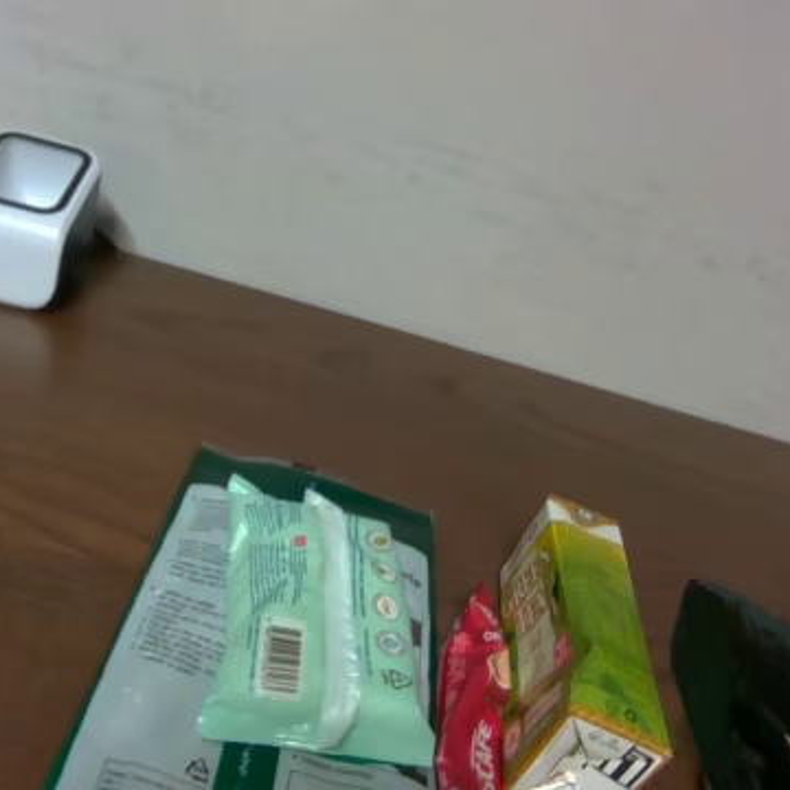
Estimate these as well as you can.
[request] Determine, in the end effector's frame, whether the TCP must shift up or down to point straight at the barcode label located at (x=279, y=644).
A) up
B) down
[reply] B
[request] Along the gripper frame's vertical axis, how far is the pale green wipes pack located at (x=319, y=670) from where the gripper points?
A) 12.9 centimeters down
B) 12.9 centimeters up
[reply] A
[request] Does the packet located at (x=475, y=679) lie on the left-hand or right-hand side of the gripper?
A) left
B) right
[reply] B
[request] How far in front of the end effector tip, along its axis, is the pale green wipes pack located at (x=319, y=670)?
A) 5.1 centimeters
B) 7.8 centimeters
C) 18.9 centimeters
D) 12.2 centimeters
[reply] D
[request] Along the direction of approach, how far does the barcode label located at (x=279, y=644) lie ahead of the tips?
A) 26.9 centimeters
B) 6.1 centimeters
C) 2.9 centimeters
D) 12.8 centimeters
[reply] D
